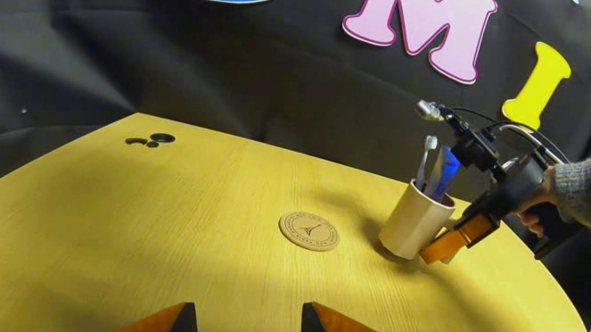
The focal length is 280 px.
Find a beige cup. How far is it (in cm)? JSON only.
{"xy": [412, 221], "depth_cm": 36.0}
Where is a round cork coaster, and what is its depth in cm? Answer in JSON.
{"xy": [309, 230], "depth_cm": 41.2}
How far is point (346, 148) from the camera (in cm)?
65.9
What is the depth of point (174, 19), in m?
0.497
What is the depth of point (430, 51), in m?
0.476
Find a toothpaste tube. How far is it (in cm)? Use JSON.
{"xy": [447, 175], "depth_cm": 33.8}
